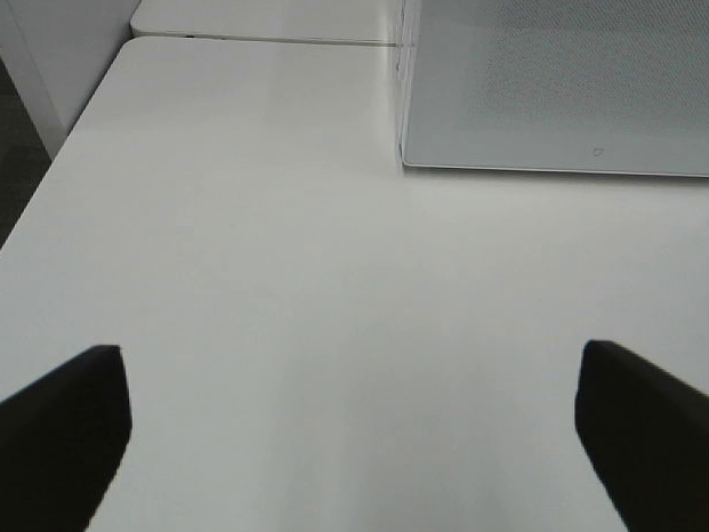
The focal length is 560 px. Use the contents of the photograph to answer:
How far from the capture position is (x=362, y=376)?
1.314ft

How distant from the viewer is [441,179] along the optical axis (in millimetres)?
535

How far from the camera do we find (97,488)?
0.358 feet

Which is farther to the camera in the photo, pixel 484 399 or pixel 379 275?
pixel 379 275

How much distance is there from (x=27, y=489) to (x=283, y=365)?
0.320 metres

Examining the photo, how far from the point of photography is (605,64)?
1.434ft

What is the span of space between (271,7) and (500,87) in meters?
0.435

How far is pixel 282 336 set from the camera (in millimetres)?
421

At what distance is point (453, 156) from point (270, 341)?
0.241 m

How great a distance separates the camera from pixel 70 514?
0.329ft

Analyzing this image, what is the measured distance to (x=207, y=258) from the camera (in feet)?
1.537

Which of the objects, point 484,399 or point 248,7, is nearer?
point 484,399

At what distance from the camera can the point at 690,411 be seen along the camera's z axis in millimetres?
90

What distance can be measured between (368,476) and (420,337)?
109 millimetres

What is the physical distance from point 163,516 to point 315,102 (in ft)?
1.421

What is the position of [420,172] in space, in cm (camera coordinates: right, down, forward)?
(6.4, -9.0, 54.2)

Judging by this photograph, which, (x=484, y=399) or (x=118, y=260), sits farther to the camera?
(x=118, y=260)

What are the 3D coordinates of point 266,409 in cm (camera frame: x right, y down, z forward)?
(-5.9, 9.6, 38.4)

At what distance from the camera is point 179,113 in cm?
59.9

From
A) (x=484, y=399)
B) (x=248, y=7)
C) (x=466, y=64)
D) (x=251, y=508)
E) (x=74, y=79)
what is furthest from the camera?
(x=248, y=7)

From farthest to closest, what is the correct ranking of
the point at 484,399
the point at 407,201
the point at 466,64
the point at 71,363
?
1. the point at 407,201
2. the point at 466,64
3. the point at 484,399
4. the point at 71,363

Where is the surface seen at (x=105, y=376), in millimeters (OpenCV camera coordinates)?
(-48, 21, 111)

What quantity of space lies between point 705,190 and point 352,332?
1.204 ft
